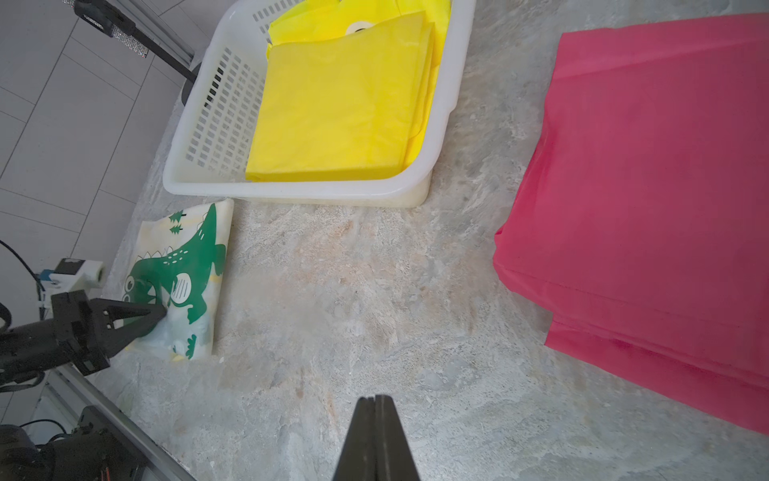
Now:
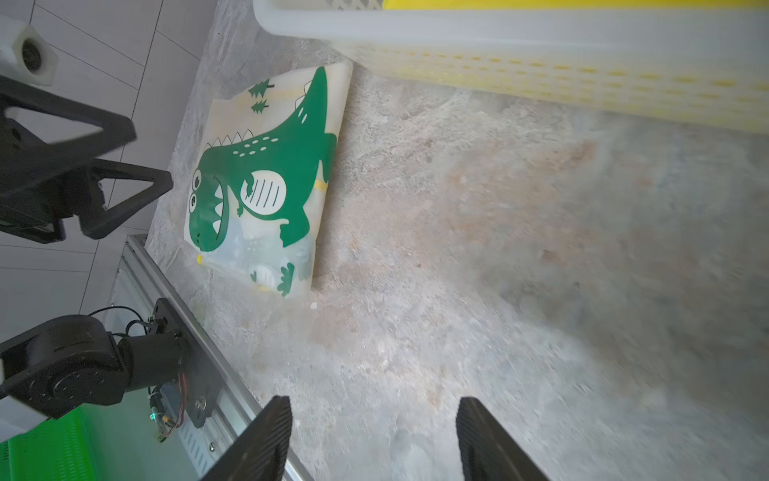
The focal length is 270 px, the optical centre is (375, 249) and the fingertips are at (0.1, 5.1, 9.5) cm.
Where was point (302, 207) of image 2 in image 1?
[201, 295]
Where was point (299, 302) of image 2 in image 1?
[210, 362]
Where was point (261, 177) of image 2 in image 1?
[180, 278]
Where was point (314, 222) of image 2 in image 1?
[210, 303]
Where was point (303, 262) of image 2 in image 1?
[203, 332]
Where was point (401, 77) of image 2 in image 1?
[265, 201]
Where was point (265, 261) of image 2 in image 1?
[179, 336]
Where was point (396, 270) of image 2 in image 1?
[271, 315]
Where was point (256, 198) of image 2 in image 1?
[176, 292]
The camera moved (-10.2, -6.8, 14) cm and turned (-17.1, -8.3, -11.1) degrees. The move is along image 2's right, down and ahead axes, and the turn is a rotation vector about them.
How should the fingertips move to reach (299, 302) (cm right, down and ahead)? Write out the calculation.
Match in image 1: (210, 362)
Lens distortion: small, but non-square pixels can throw off triangulation
Depth by eye ~ 28.9 cm
Right of the camera ~ -8.1 cm
Down from the camera ~ 5.3 cm
From the fingertips = (right, down, depth) - fingertips = (-8.1, 5.3, 28.9) - (0.1, 5.1, 9.5) = (-8.2, 0.2, 19.4) cm
Between the fingers? no
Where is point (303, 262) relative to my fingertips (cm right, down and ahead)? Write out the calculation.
Match in image 1: (203, 332)
Lens distortion: small, but non-square pixels can throw off triangulation
Depth by eye ~ 25.4 cm
Right of the camera = (x - centre x) * depth / focal length = (303 - 375) * 25.4 / 270 = -6.8 cm
Down from the camera = (y - centre y) * depth / focal length = (262 - 249) * 25.4 / 270 = 1.2 cm
From the fingertips = (right, down, depth) - fingertips = (-6.8, 1.2, 25.4) - (0.1, 5.1, 9.5) = (-6.9, -3.9, 15.9) cm
Between the fingers? no
